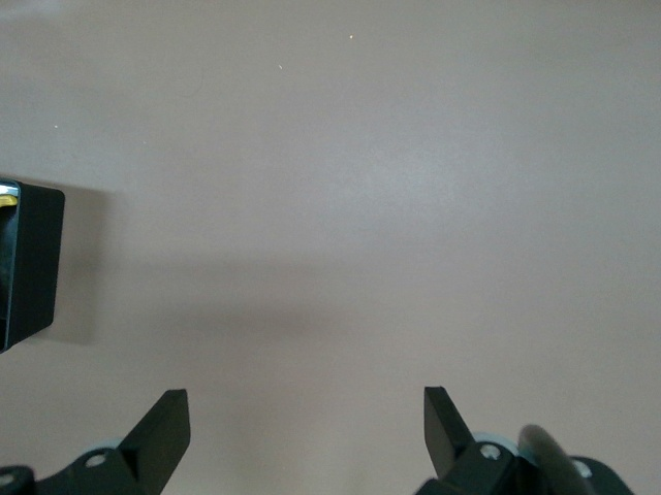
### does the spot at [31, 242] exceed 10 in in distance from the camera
yep

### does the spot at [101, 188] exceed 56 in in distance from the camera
nope

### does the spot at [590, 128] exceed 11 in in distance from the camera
yep

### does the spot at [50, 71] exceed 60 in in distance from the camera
nope

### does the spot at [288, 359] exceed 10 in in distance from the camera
yep

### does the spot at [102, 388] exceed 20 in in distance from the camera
yep

